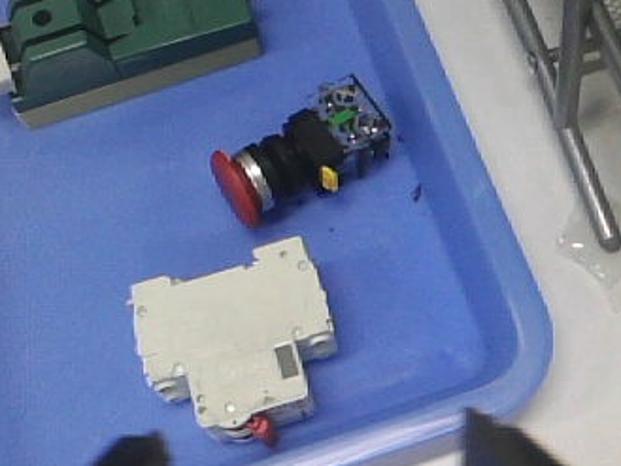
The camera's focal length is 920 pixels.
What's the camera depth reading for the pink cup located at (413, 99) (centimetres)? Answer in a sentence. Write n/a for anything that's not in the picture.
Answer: n/a
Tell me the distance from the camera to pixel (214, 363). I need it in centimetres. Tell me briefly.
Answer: Roughly 35.4 centimeters.
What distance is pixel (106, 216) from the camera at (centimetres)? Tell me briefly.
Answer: Around 42.4 centimeters.
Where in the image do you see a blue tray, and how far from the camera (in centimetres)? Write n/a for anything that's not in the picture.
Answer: (486, 274), 37.5 centimeters
